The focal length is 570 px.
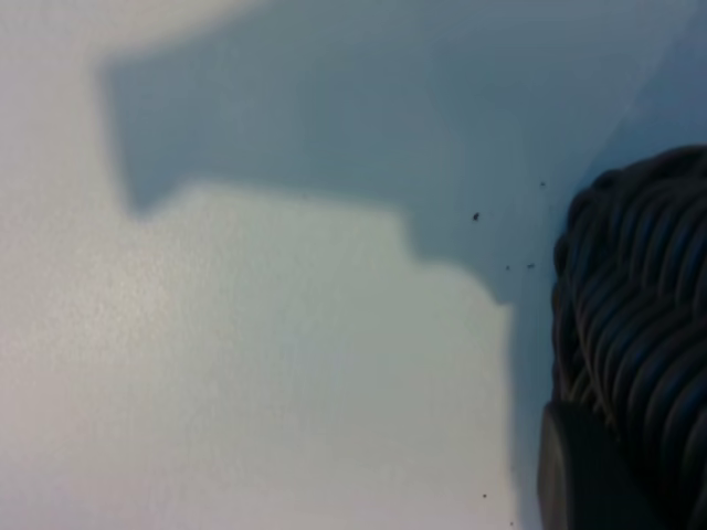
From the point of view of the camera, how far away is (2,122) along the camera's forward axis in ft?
0.388

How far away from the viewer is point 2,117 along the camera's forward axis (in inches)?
4.64
